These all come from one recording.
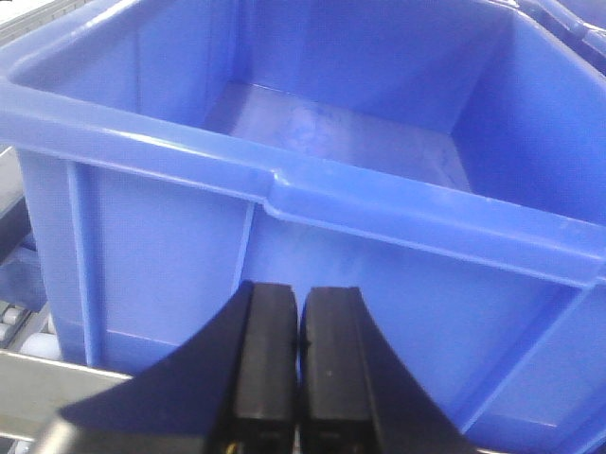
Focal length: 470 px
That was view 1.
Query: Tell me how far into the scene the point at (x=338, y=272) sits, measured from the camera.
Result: 7.8 inches
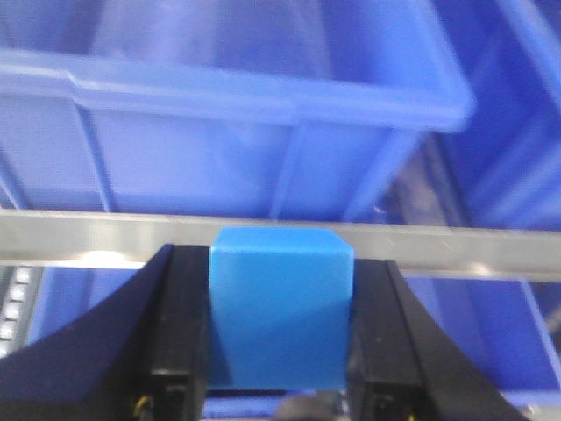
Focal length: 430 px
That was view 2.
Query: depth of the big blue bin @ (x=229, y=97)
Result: 9.9 inches
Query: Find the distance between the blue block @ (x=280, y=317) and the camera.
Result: 4.0 inches
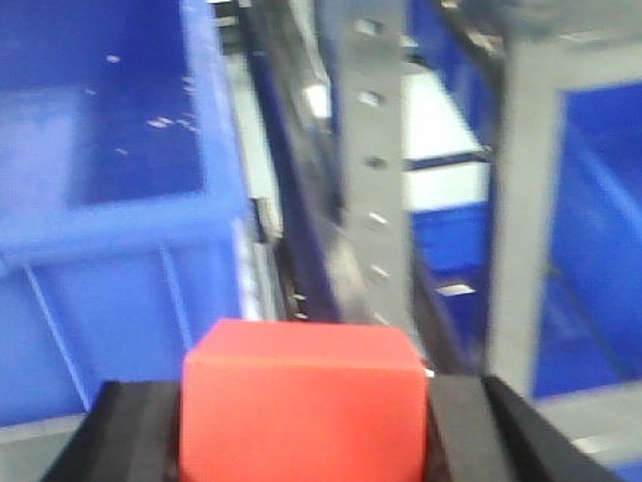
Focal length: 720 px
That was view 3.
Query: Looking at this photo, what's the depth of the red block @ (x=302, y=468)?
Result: 3.9 inches
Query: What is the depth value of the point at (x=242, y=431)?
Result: 3.9 inches
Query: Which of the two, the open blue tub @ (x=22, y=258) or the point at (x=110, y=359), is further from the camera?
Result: the point at (x=110, y=359)
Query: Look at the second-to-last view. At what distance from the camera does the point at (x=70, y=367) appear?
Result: 2.5 inches
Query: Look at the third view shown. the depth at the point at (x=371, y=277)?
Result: 24.7 inches
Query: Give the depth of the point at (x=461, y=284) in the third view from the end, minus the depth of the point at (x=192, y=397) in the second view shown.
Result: 4.5 inches
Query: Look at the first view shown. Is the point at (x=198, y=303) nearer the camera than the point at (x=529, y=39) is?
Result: yes
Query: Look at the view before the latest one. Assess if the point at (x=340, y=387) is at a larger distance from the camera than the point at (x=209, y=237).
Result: no
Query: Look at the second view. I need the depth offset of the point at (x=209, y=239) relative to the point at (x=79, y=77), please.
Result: 5.6 inches
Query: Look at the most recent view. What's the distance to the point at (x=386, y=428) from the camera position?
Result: 3.9 inches
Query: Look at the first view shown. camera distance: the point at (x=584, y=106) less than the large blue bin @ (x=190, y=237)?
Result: no
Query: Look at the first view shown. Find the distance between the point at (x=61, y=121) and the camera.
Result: 6.3 inches
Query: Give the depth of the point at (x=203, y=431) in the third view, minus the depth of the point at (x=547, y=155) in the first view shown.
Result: -11.8 inches
